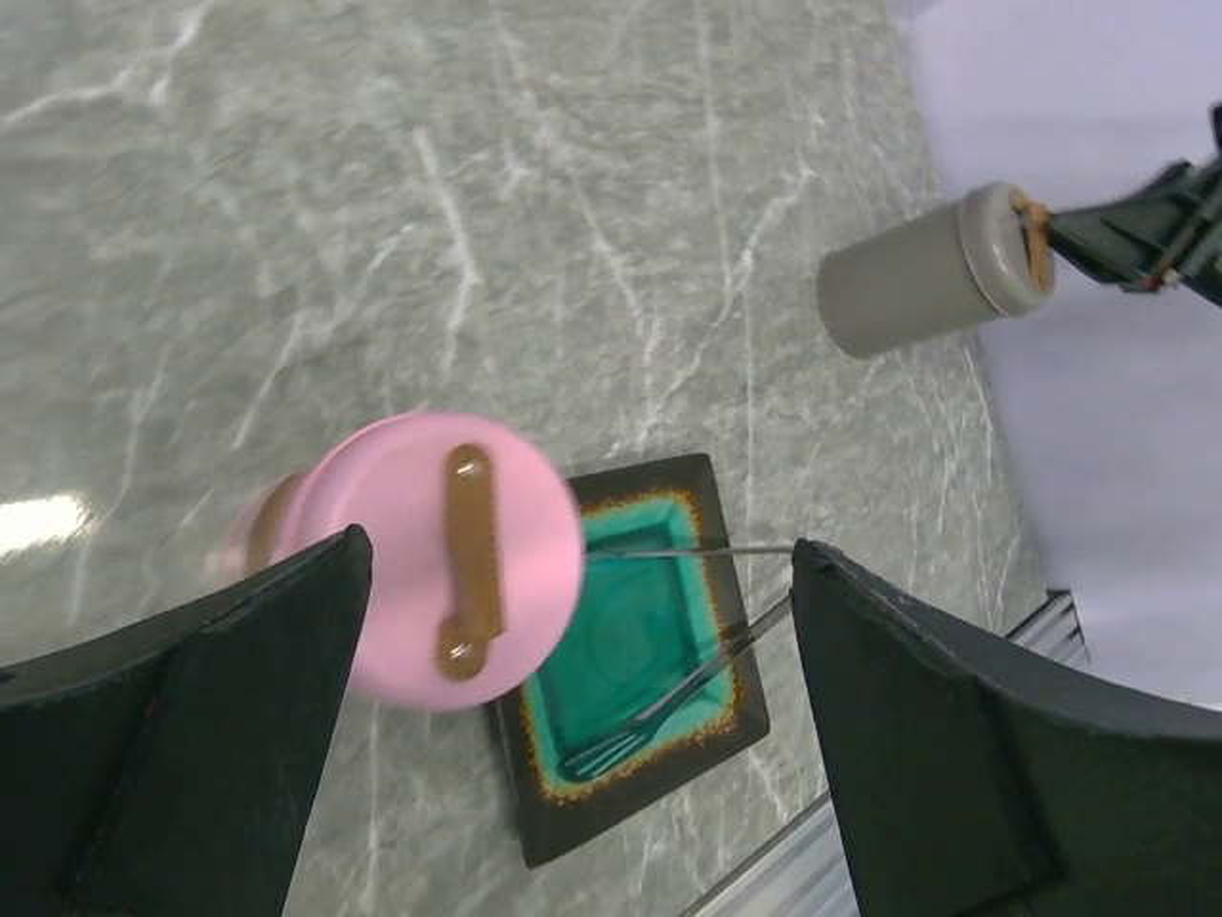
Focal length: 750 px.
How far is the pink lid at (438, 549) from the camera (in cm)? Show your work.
True size ≈ 10.6 cm
Edges: (366, 429), (518, 683)
Size in pixels = √((518 − 366)² + (683 − 429)²) = 296 px
Distance = focal length × true size / size in pixels = 750 × 10.6 / 296 = 26.9 cm
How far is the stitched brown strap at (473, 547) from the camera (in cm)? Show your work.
True size ≈ 8.1 cm
Edges: (468, 677), (478, 446)
Size in pixels = √((478 − 468)² + (677 − 446)²) = 231 px
Distance = focal length × true size / size in pixels = 750 × 8.1 / 231 = 26.3 cm
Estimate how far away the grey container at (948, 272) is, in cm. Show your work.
True size ≈ 16.8 cm
Edges: (823, 316), (1024, 243)
Size in pixels = √((1024 − 823)² + (316 − 243)²) = 214 px
Distance = focal length × true size / size in pixels = 750 × 16.8 / 214 = 58.9 cm
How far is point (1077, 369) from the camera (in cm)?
83.3
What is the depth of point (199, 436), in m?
0.365
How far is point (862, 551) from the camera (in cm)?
66.4
